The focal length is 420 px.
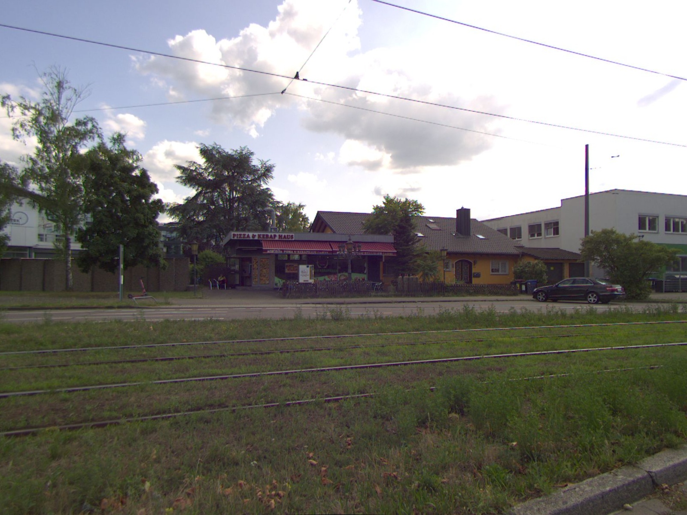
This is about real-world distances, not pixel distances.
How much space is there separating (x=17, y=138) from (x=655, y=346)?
3220 cm

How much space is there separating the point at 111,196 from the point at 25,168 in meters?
6.36

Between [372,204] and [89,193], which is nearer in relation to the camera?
[89,193]

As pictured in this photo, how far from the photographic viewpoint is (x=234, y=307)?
16461 mm

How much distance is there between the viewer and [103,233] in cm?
2420

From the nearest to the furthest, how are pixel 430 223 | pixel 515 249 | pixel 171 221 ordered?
pixel 515 249
pixel 430 223
pixel 171 221

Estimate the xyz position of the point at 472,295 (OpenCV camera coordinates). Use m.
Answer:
(8.26, 2.30, 27.07)

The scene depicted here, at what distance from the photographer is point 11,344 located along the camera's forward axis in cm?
792

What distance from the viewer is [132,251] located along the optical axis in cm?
2684

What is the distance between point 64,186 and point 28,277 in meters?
9.33

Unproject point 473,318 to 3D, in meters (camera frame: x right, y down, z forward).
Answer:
(3.77, 1.70, 12.29)

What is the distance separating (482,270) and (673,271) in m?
16.0

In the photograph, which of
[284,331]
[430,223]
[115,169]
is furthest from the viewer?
[430,223]

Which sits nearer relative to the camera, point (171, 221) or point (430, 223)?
point (430, 223)

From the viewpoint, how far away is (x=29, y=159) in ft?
86.0

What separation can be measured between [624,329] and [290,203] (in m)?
59.1

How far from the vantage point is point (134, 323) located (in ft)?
32.4

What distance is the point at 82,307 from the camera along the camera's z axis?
53.4 feet

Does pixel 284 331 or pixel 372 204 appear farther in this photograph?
pixel 372 204

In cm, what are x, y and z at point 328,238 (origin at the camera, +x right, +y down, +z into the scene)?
(-108, -133, 3030)

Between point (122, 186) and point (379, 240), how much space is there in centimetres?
1719

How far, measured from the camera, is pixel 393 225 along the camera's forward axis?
104 feet

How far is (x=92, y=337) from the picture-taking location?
8.54 metres
